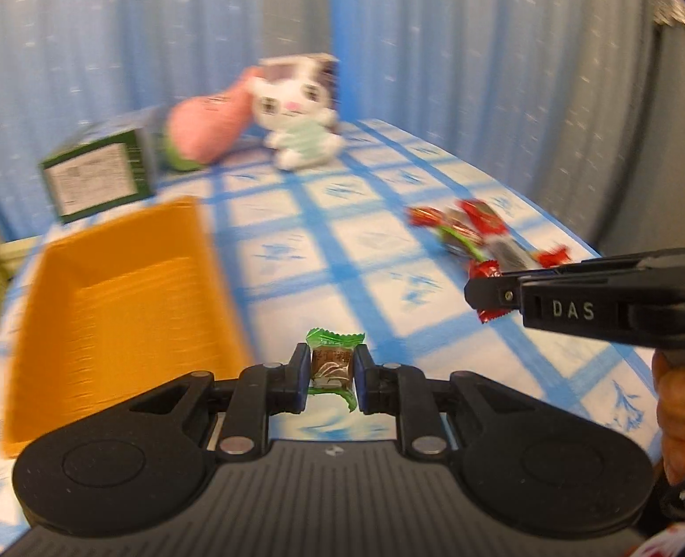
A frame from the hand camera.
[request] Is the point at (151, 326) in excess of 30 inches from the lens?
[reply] no
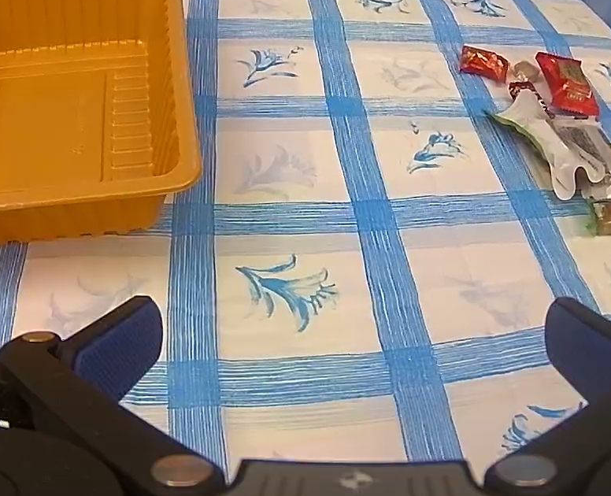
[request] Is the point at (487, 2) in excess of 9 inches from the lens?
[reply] yes
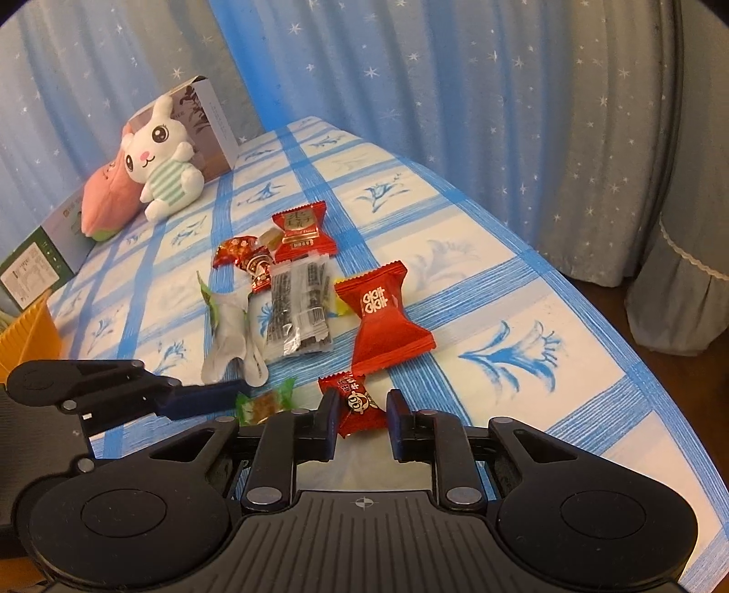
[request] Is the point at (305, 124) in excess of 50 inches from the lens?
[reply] no
